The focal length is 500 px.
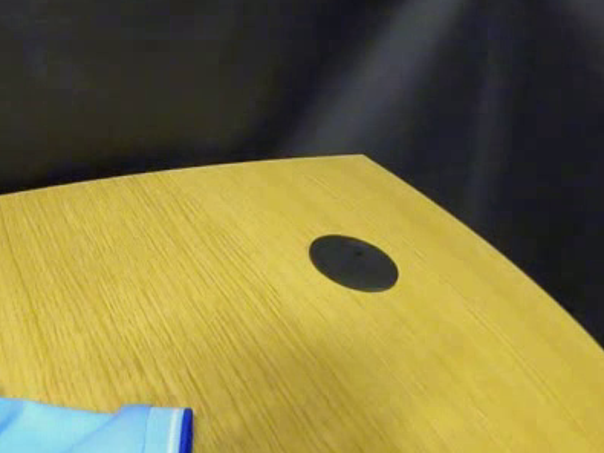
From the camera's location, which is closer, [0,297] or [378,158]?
[0,297]

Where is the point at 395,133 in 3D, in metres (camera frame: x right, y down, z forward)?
(0.105, -0.109, 0.506)

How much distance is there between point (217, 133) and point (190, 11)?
0.362 ft

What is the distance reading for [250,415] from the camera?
17.0 centimetres

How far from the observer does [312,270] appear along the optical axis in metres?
0.267

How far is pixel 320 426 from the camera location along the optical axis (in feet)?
0.572

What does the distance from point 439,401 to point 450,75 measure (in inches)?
16.47

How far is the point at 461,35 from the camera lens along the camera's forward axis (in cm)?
48.4

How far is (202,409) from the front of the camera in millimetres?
166

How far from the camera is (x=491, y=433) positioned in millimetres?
195

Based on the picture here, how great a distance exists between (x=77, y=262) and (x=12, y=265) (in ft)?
0.107

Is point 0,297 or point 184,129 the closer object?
point 0,297

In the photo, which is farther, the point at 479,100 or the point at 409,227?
the point at 479,100

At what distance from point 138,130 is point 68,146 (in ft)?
0.165

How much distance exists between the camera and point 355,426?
0.587ft

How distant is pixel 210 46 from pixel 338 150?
0.625 feet

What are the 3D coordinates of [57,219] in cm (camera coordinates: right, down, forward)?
(-13.6, -0.7, 25.2)

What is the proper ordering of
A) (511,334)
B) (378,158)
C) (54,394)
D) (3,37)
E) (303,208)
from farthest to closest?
(378,158)
(303,208)
(511,334)
(3,37)
(54,394)

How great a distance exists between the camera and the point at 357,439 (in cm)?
17.3

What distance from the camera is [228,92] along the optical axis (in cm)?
34.4

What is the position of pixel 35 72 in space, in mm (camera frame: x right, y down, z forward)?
(-140, -107, 240)

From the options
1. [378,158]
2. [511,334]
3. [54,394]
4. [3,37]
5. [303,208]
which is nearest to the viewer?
[54,394]

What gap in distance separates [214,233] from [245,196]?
5.8cm
